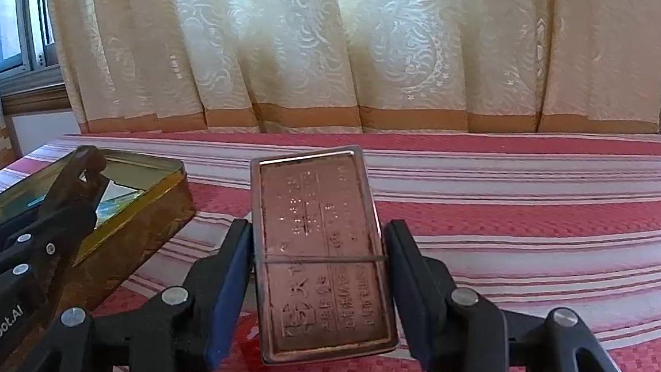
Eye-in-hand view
The copper-coloured tin located at (322, 247) has a depth from the camera of 108 mm.
The copper-coloured tin located at (322, 247) is approximately 40 mm in width.
